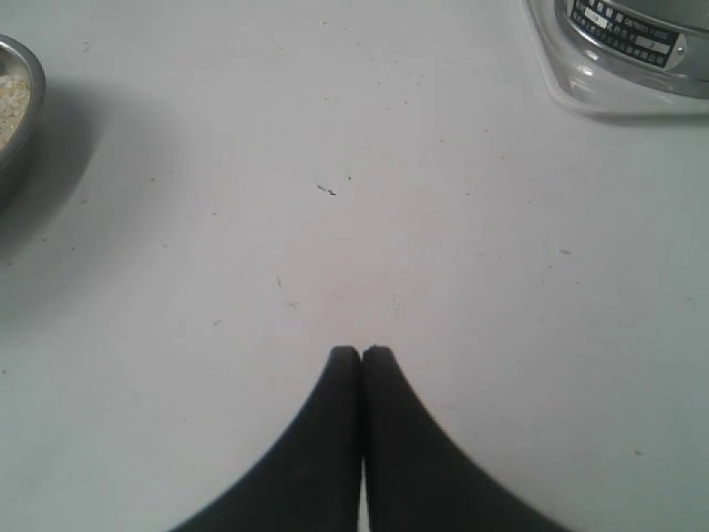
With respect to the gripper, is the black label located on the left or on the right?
right
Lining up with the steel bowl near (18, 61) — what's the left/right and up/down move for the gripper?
left 21.9 cm, up 5.6 cm
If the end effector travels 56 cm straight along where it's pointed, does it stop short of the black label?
no
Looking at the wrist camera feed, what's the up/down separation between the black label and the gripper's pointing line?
up 6.7 cm
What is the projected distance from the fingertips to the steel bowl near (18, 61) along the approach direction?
27.5 cm
